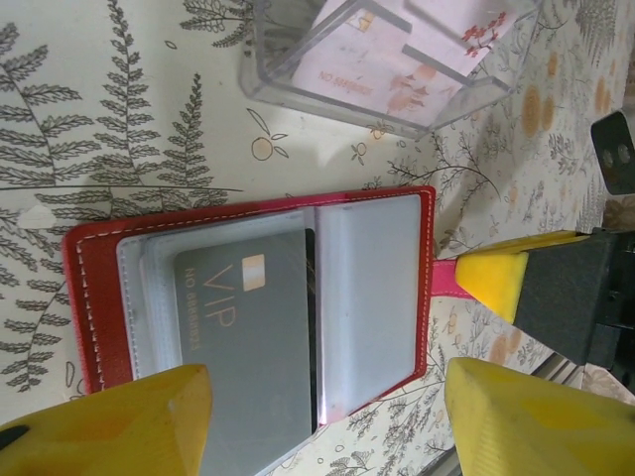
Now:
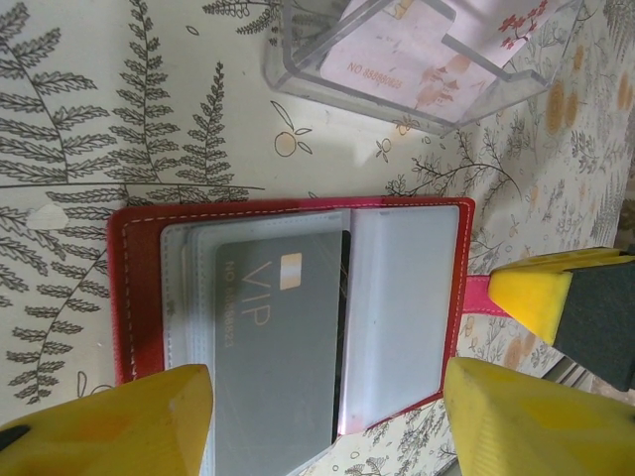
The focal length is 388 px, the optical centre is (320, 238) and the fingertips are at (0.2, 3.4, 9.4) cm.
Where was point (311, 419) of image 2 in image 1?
[288, 412]
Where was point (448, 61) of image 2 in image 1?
[415, 69]
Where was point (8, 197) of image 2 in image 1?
[0, 199]
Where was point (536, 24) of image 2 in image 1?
[497, 34]
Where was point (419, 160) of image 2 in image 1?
[394, 162]
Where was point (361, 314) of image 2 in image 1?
[332, 308]
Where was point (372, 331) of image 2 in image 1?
[345, 323]
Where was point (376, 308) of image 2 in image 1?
[347, 301]
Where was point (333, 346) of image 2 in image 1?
[305, 341]
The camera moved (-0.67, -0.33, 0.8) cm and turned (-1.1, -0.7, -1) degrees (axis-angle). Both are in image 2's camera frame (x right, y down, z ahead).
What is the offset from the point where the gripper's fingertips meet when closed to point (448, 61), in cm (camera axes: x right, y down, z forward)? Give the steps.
Match in image 1: (415, 69)
Lens distortion: small
Without the rotation = (415, 69) rotated by (1.1, 0.7, 1) degrees = (424, 61)
Disparity in x = 424 − 448 = -24 px
Pixels from centre = 424 − 320 = 104 px
Depth = (focal length × move right − pixels from centre × move ahead) / disparity = (388 × (-0.67) − 104 × 0.8) / (-24) = (-259.96 − 83.2) / (-24) = -343.16 / (-24) = 14.3 cm
Right of the camera = (x − centre x) × depth / focal length = (448 − 320) × 14.3 / 388 = 4.7 cm
Down from the camera = (y − centre y) × depth / focal length = (61 − 238) × 14.3 / 388 = -6.5 cm
From the fingertips = (right, down, depth) − fingertips = (4.7, -6.5, 14.3) − (0.2, 3.4, 9.4) = (4.5, -9.9, 4.9) cm
Would the fingertips close on that exact spot? no
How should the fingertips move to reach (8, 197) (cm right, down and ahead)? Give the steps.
Match in image 1: (0, 199)
Lens distortion: small
Without the rotation = (0, 199) rotated by (1.1, 0.7, 1) degrees = (8, 186)
Disparity in y = 186 − 197 = -11 px
Pixels from centre = 186 − 238 = -52 px
Depth = (focal length × move down − pixels from centre × move ahead) / disparity = (388 × (-0.33) − (-52) × 0.8) / (-11) = (-128.04 − (-41.6)) / (-11) = -86.44 / (-11) = 7.9 cm
Right of the camera = (x − centre x) × depth / focal length = (8 − 320) × 7.9 / 388 = -6.4 cm
Down from the camera = (y − centre y) × depth / focal length = (197 − 238) × 7.9 / 388 = -0.8 cm
From the fingertips = (right, down, depth) − fingertips = (-6.4, -0.8, 7.9) − (0.2, 3.4, 9.4) = (-6.6, -4.2, -1.5) cm
Would the fingertips close on that exact spot? no
